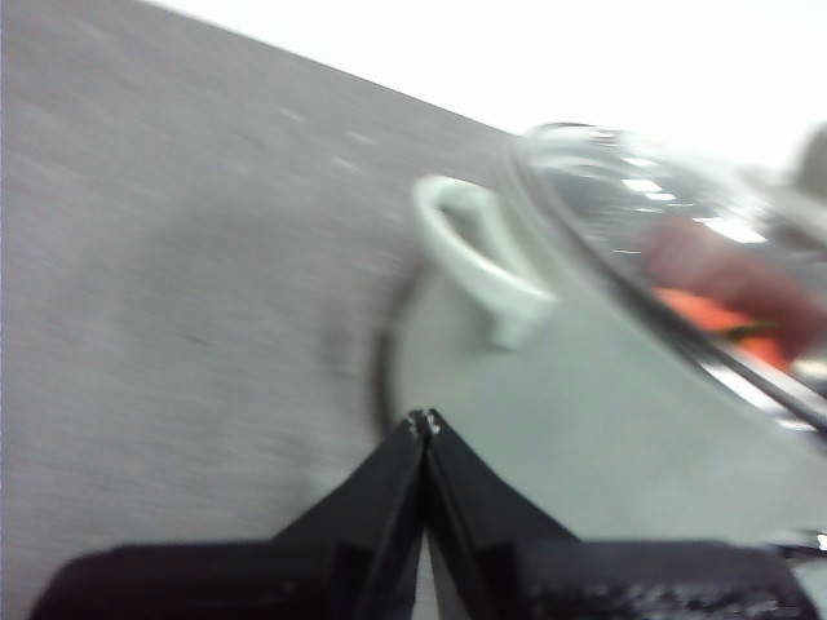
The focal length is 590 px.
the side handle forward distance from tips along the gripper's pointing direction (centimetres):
7
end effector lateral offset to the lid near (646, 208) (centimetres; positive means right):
13
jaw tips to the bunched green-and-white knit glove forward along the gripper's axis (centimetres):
No bunched green-and-white knit glove in view.
